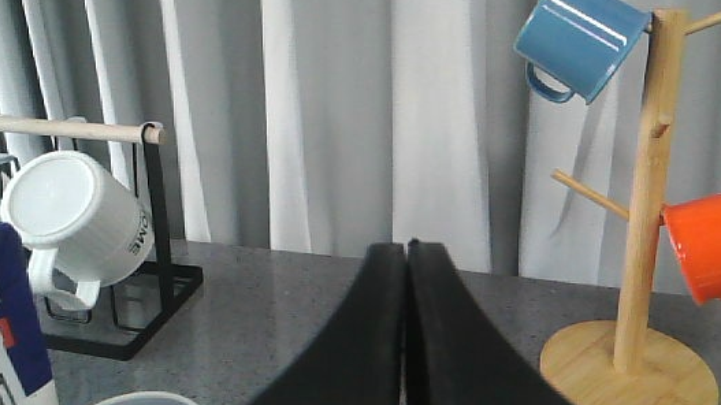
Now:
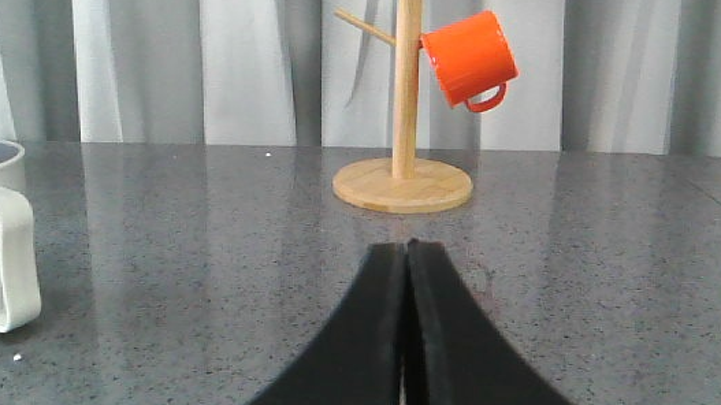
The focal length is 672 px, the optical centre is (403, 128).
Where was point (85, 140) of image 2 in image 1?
[275, 247]
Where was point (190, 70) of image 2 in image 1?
[380, 180]
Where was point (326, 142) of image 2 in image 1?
[524, 272]
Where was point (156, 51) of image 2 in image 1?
[346, 161]
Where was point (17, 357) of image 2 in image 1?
out of view
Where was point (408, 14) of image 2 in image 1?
[649, 188]
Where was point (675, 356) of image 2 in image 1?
out of view
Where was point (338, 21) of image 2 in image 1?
[547, 143]
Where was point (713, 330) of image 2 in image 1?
out of view
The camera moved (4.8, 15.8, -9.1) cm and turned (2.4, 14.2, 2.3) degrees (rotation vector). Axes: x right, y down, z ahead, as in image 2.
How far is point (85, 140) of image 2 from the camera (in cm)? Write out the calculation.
Match in image 1: (275, 247)
Lens distortion: small
With the camera's turn undone = (275, 247) rotated by (-2.4, -14.2, -2.3) degrees = (94, 297)
Shift in y = 297 - 140 = 157 px
Pixels from centre = 297 - 128 = 169 px
Depth = (focal length × move down - pixels from centre × move ahead) / shift = (672 × 15.8 - 169 × (-9.1)) / 157 = (10617.6 - (-1537.9)) / 157 = 12155.5 / 157 = 77.4 cm
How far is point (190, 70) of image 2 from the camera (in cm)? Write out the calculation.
Match in image 1: (380, 180)
Lens distortion: small
With the camera's turn undone = (380, 180) rotated by (-2.4, -14.2, -2.3) degrees = (211, 216)
Shift in y = 216 - 70 = 146 px
Pixels from centre = 216 - 128 = 88 px
Depth = (focal length × move down - pixels from centre × move ahead) / shift = (672 × 15.8 - 88 × (-9.1)) / 146 = (10617.6 - (-800.8)) / 146 = 11418.4 / 146 = 78.2 cm
